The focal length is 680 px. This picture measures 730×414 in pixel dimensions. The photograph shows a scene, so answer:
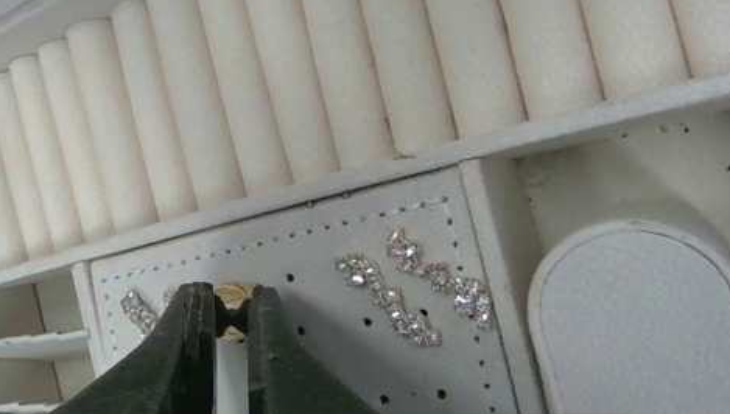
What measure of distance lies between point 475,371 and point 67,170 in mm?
120

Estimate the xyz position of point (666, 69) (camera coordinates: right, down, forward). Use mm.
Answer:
(50, -23, 123)

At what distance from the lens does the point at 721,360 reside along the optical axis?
0.110 m

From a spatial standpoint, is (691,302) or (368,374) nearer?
(691,302)

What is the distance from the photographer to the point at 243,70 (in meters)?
0.155

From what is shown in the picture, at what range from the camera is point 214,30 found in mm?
158

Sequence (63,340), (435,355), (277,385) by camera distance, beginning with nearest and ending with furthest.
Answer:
(277,385) < (435,355) < (63,340)

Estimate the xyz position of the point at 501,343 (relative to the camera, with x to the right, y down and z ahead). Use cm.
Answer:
(2.5, 2.5, 13.0)

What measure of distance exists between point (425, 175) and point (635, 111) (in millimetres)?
38

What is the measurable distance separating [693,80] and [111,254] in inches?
5.19

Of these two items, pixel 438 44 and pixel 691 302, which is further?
pixel 438 44

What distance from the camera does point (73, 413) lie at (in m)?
0.075

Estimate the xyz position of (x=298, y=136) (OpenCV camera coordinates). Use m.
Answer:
(-0.015, -0.016, 0.150)

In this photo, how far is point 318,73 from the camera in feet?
0.495

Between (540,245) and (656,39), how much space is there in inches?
2.04

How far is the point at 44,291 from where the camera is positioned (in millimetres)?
215

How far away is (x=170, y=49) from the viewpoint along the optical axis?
16.2 cm

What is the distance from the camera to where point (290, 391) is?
85 mm

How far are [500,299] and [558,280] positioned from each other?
14 mm

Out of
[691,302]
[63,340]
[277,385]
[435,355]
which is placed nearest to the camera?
[277,385]

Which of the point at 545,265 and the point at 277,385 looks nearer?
the point at 277,385

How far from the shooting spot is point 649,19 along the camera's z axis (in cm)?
12.4
